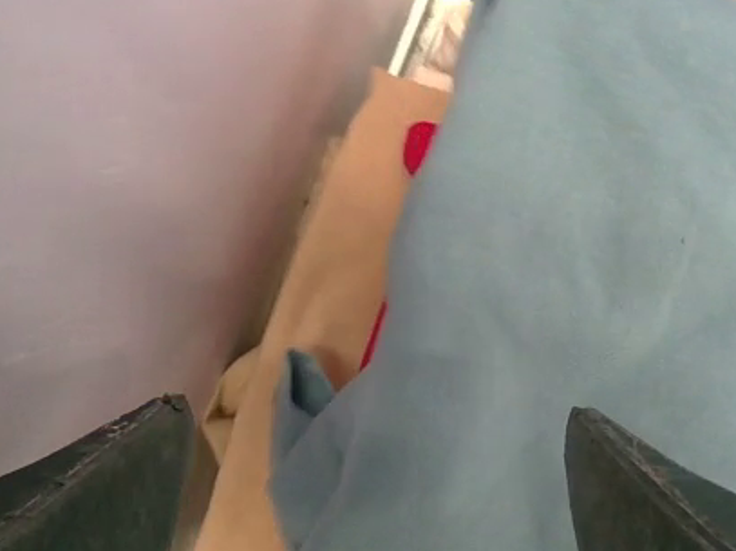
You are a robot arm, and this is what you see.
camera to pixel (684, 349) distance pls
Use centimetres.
About 20.9 centimetres
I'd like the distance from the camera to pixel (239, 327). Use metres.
About 0.261 metres
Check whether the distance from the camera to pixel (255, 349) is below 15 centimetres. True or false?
False
